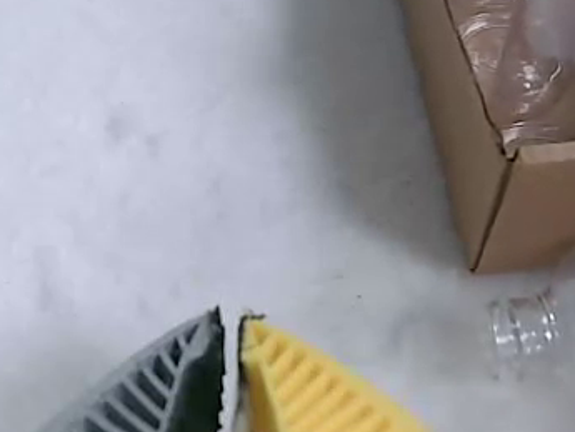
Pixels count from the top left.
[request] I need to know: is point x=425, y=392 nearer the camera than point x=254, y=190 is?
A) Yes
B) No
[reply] A)
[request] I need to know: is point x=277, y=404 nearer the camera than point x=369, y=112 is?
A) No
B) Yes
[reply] B)
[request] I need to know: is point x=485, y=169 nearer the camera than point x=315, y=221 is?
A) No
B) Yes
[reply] B)
